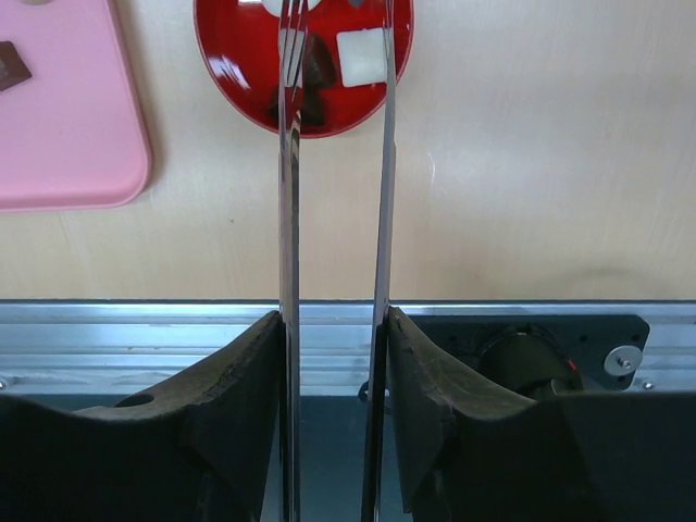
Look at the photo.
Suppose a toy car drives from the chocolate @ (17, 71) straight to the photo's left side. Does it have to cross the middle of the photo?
no
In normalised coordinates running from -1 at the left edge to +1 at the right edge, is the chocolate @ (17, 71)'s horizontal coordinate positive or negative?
negative
